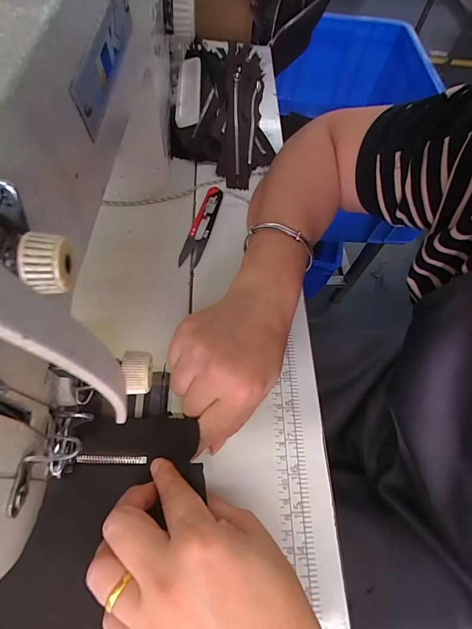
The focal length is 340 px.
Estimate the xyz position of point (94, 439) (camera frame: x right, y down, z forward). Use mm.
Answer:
(-107, 95, 255)

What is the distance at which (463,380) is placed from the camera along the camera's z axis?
0.256 meters

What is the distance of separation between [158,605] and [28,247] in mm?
177

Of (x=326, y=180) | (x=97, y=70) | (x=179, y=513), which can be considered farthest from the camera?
(x=326, y=180)

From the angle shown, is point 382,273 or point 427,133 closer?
point 427,133

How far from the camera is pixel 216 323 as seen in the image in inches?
9.51

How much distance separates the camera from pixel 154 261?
1.108 feet

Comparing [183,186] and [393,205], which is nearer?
[393,205]

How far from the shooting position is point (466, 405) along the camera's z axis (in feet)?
0.838

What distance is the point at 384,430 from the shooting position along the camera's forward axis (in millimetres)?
412

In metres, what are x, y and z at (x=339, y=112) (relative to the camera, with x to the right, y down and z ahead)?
(0.103, -0.201, 0.335)

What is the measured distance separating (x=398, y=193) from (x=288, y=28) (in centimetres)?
40.9

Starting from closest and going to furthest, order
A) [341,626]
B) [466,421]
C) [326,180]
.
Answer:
1. [341,626]
2. [466,421]
3. [326,180]

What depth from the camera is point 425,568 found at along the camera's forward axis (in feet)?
1.088

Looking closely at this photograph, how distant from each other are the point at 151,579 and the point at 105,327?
0.636 ft

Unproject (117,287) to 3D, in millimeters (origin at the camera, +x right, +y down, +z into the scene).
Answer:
(-113, -26, 321)

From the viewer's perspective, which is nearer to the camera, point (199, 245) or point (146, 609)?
point (146, 609)

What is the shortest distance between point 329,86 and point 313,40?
0.209m

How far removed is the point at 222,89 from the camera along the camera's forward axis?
41.9 centimetres

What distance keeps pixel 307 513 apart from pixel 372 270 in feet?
3.721

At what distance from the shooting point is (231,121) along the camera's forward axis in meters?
0.411

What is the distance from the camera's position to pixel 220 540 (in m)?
0.176

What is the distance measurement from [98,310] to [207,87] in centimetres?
34.0
